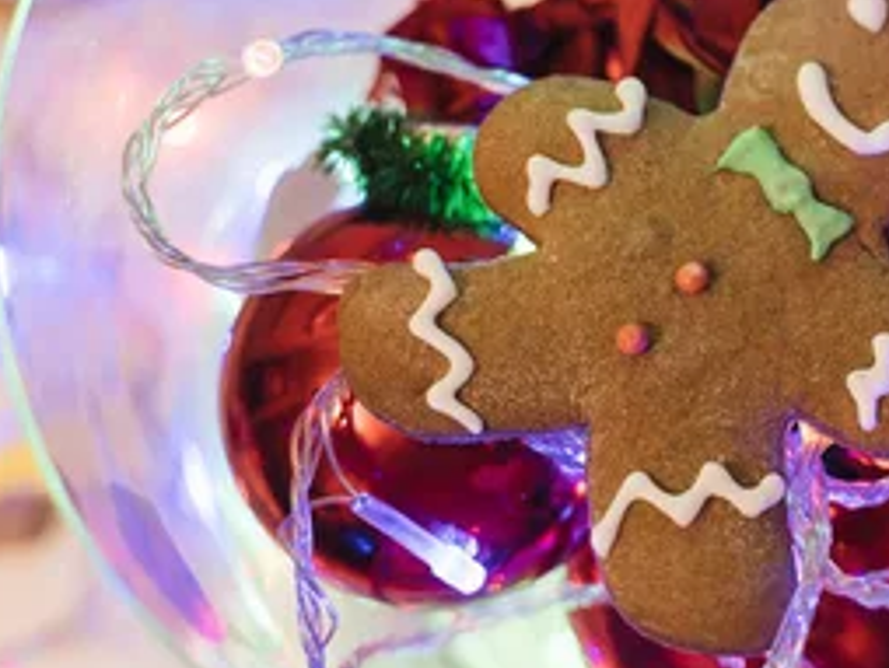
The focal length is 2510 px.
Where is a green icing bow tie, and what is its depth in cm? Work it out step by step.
Pixel: (785, 190)
Edges: (736, 138), (838, 239)
Apparent size = sqrt((838 - 736)^2 + (239 - 138)^2) = 144 px
Actual size: about 1.8 cm
Depth = focal length * actual size / apparent size = 2510 * 1.8 / 144 = 31.4 cm
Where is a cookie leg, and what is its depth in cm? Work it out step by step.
Pixel: (456, 347)
Edges: (337, 320), (568, 379)
Apparent size = sqrt((568 - 337)^2 + (379 - 320)^2) = 238 px
Actual size: about 3.1 cm
Depth = focal length * actual size / apparent size = 2510 * 3.1 / 238 = 32.7 cm
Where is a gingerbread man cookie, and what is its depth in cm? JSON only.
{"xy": [719, 285], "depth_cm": 32.0}
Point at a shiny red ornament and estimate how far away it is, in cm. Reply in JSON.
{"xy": [834, 648], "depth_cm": 37.9}
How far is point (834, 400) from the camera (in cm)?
32.0
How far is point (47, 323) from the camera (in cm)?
38.8
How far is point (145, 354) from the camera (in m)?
0.399
